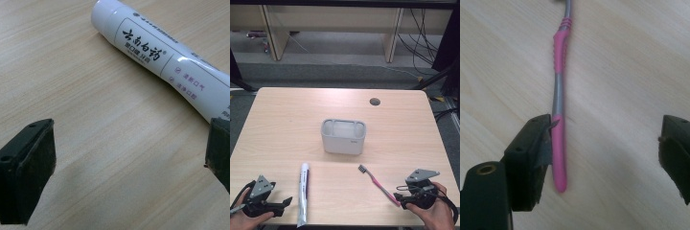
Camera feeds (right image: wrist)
(1) Tell me: the toothbrush handle near column 559, row 144 or pixel column 525, row 169, which is nearer the camera?
Solution: Pixel column 525, row 169.
(2) Tell me: pixel column 689, row 36 or pixel column 647, row 215, which is nearer the camera?
Solution: Pixel column 647, row 215.
(3) If you measured straight from the toothbrush handle near column 559, row 144 to pixel column 670, row 99 with a ruler, what would you get (centimetres)?
Solution: 8.7 cm.
(4) camera to pixel column 670, row 99 distance pls
Use centimetres.
Solution: 15.0 cm.
